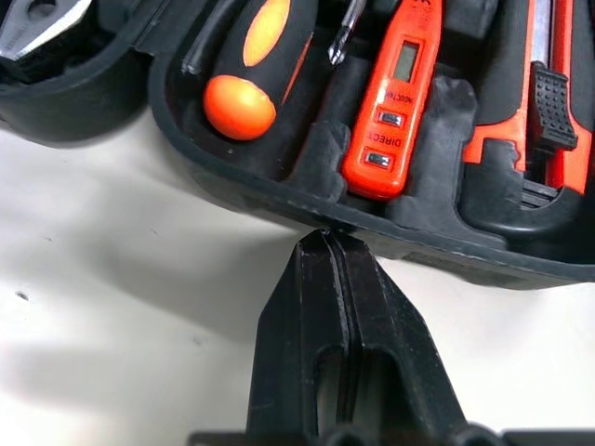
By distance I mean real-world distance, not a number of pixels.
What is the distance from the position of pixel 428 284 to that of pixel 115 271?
0.09 m

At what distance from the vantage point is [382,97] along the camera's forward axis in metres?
0.11

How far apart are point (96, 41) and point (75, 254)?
63 mm

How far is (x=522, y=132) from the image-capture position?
4.24 inches

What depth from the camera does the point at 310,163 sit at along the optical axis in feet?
0.33

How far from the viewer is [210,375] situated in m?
0.10

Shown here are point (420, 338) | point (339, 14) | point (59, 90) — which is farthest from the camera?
point (339, 14)

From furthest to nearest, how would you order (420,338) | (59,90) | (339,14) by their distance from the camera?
(339,14) → (59,90) → (420,338)

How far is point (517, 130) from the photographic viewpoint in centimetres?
10.8

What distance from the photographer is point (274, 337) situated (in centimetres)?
6.3

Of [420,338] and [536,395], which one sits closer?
[420,338]

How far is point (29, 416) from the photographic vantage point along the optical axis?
0.294ft

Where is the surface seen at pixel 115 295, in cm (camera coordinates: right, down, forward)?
(-5.0, 1.9, 10.1)

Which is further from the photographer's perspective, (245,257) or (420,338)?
(245,257)

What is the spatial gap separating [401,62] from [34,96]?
102mm

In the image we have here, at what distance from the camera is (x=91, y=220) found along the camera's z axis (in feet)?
0.35

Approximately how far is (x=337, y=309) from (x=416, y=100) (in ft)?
0.24

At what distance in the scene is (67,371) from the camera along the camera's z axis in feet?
0.31

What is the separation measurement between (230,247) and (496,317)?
80mm

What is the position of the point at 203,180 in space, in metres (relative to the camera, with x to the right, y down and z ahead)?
(-0.026, -0.012, 0.100)

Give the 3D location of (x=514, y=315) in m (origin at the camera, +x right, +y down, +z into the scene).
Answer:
(0.064, 0.027, 0.107)

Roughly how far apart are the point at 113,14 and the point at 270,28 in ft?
0.16

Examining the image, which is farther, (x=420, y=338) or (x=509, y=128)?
(x=509, y=128)
